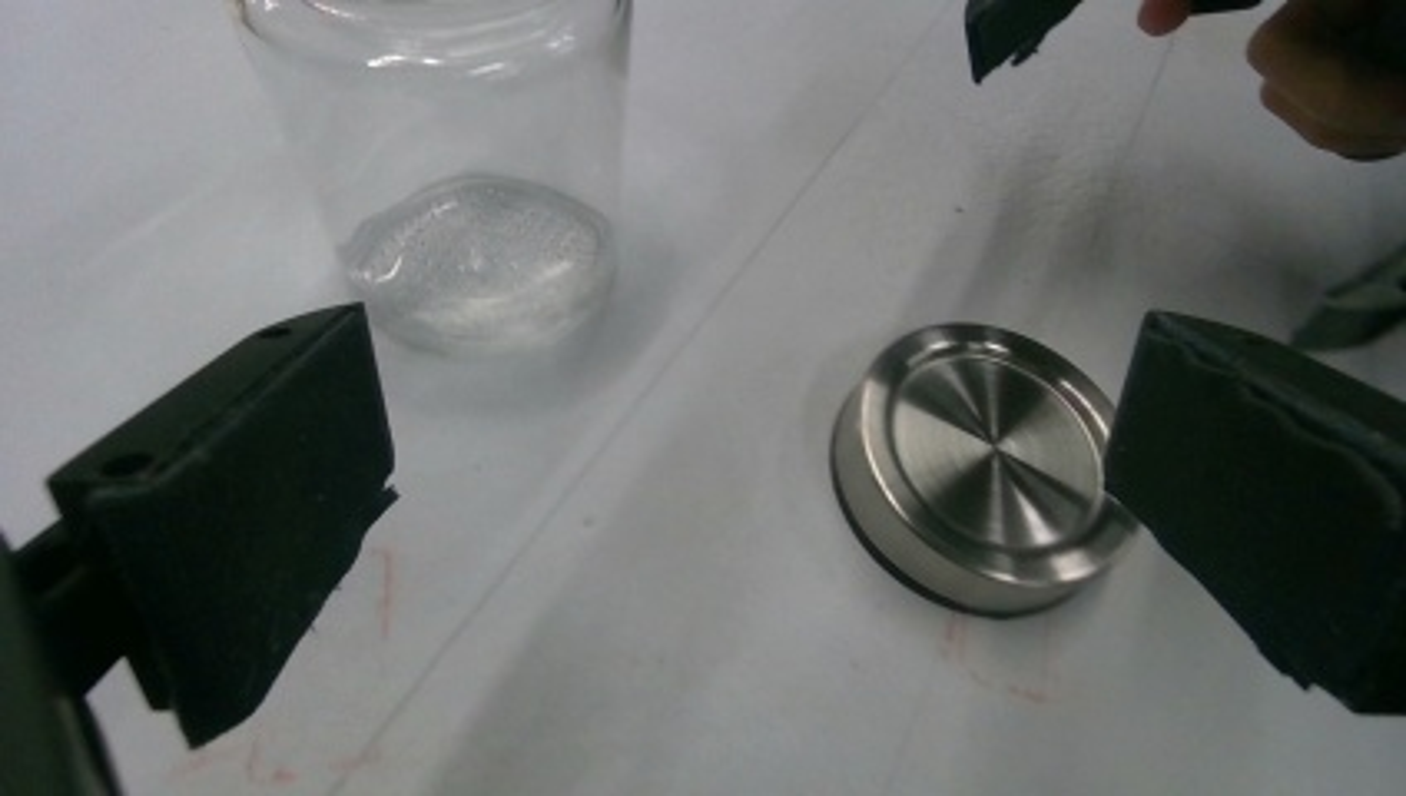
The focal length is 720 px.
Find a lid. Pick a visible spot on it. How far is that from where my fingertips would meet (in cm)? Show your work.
Where the fingertips would meet: pixel (735, 367), depth ≈ 10.8 cm
Lid: pixel (989, 522), depth ≈ 16.1 cm
Ahead = object depth - fingertip depth = 16.1 - 10.8 = 5.3 cm
Right of the fingertips ≈ 6.0 cm
Down from the fingertips ≈ 3.2 cm
Distance = sqrt(ahead^2 + right^2 + down^2) = sqrt(5.3^2 + 6.0^2 + 3.2^2) = 8.6 cm
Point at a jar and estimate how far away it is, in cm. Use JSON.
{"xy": [452, 97], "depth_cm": 22.3}
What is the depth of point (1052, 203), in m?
0.253
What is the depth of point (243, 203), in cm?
20.5
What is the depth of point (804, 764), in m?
0.147
